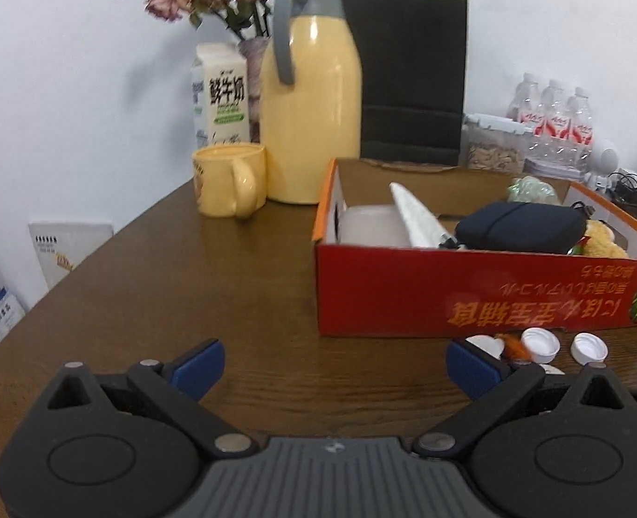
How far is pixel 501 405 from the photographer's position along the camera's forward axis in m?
0.069

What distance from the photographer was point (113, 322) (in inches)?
9.37

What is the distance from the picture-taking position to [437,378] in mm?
194

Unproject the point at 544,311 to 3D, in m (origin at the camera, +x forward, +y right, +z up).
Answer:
(0.204, 0.157, -0.037)

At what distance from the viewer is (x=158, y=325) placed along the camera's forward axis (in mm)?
238

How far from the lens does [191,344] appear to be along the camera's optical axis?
22.3 cm

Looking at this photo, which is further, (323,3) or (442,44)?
(442,44)

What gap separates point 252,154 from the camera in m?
0.398

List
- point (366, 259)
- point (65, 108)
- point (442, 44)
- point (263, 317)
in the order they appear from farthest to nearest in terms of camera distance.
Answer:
point (65, 108) → point (442, 44) → point (263, 317) → point (366, 259)

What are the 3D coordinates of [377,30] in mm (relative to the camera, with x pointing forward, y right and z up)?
(460, 89, 362)

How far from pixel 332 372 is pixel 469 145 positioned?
46.7 cm

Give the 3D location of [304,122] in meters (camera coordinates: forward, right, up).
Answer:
(0.404, -0.019, 0.166)

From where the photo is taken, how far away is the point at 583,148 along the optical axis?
52.2 cm

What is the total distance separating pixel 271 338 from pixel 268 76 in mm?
323

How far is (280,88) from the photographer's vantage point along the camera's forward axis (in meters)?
0.385

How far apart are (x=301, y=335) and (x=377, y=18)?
0.494 meters

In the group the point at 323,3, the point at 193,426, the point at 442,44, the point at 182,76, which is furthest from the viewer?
the point at 182,76

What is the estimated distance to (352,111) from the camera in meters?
0.426

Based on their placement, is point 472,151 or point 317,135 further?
point 472,151

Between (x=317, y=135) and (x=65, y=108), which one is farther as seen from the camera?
(x=65, y=108)

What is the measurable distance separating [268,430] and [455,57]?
0.547 m

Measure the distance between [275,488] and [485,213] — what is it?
313 mm

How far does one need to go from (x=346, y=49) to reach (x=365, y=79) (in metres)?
0.123
